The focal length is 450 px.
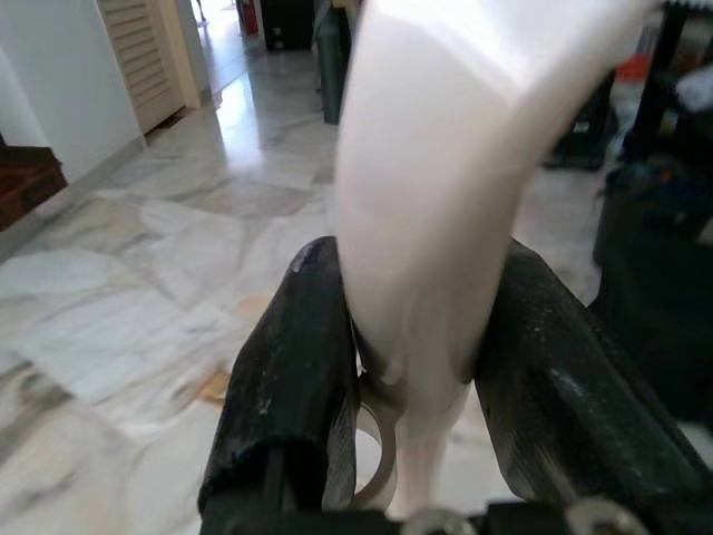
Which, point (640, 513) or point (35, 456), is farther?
point (35, 456)

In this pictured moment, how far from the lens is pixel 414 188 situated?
0.085 meters

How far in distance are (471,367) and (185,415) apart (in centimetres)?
106.1

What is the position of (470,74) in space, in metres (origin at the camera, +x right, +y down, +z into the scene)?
(0.018, -0.030, 0.071)

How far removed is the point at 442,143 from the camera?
0.258 feet

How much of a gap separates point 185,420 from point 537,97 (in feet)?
3.541

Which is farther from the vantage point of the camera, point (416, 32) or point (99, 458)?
point (99, 458)

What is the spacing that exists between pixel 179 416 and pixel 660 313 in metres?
1.021

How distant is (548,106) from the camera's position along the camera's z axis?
0.234ft

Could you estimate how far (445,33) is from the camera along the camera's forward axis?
0.070 metres

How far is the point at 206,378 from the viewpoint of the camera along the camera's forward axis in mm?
1085

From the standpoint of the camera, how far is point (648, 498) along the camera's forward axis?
0.075 meters

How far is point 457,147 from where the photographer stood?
0.254 feet

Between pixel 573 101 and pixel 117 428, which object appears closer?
pixel 573 101

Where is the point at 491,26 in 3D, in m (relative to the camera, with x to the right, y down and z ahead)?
(0.020, -0.036, 0.068)

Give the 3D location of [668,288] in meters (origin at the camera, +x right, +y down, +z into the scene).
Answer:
(0.638, 0.047, 0.928)

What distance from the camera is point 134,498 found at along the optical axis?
87.1 cm

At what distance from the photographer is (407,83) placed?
78 mm

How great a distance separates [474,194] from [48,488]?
112.5cm

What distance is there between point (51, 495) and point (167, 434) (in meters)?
0.224
